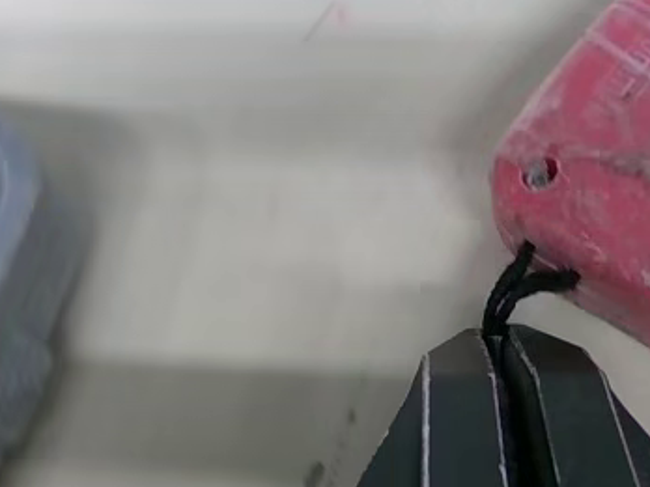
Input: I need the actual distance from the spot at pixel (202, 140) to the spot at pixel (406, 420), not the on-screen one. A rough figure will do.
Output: They're about 66 mm apart.
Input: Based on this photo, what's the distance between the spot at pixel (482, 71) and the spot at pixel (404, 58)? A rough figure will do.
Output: I get 13 mm.
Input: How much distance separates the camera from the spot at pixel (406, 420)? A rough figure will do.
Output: Its depth is about 76 mm.
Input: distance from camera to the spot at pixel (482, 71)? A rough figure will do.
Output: About 119 mm.
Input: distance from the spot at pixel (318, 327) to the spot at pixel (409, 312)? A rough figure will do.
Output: It's about 13 mm.
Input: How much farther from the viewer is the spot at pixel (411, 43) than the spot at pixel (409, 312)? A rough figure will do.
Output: Approximately 21 mm.
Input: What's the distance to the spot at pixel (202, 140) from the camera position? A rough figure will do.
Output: Estimated at 124 mm.
